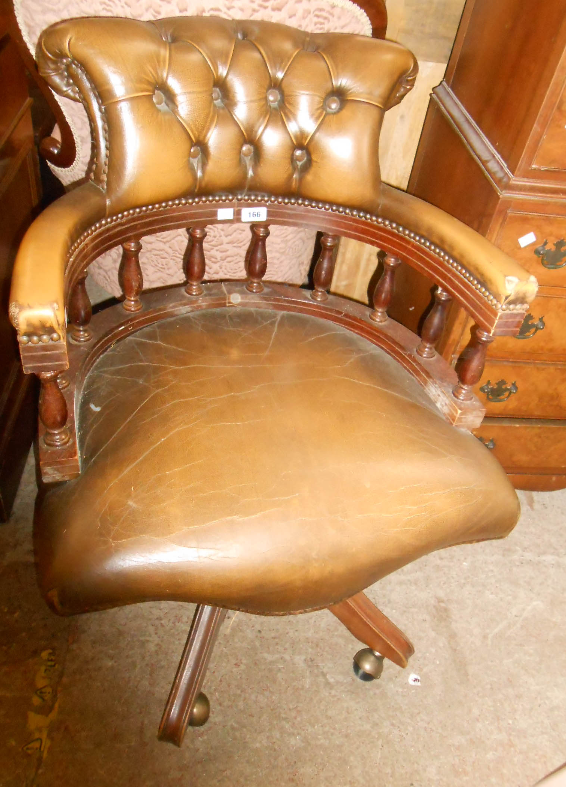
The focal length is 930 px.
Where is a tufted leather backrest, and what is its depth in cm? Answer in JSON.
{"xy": [228, 108], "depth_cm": 116.1}
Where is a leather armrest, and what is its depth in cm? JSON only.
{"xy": [49, 269], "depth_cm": 94.5}
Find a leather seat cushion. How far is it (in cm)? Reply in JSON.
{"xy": [256, 469], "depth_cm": 104.0}
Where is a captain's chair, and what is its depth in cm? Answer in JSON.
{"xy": [247, 364], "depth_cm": 116.6}
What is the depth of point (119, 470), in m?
1.023
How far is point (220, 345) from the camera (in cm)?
118.8
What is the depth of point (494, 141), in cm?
130.9
